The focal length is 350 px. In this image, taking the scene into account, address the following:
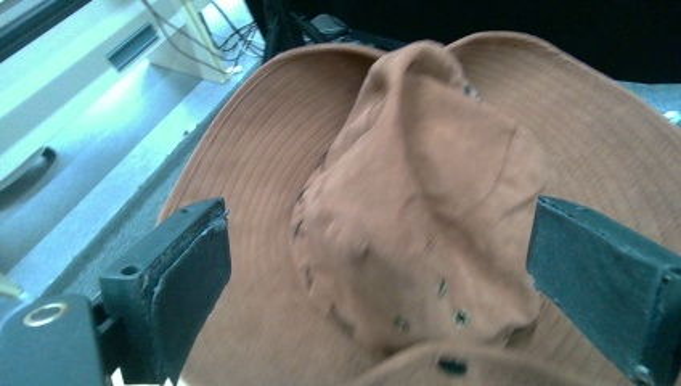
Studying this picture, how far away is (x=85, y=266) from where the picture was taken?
1272 mm

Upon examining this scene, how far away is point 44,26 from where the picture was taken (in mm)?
733

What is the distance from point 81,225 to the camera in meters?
1.35

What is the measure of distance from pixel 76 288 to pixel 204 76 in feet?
3.36

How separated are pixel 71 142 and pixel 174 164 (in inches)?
24.28

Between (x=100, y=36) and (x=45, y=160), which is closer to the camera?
(x=100, y=36)

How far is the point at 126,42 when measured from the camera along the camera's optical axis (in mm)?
1194

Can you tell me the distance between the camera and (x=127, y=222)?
52.75 inches

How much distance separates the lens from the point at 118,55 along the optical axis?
119.2cm

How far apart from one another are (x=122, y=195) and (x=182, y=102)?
1.662ft

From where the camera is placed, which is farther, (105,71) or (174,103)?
(174,103)

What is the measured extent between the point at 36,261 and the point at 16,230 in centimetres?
21.5

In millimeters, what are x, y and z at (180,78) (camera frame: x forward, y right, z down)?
(1715, -791, -569)

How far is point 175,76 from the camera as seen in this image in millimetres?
1732

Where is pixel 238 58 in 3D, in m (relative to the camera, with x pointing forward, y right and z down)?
(1.620, -0.476, -0.627)

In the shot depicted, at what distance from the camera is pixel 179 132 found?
151.5cm
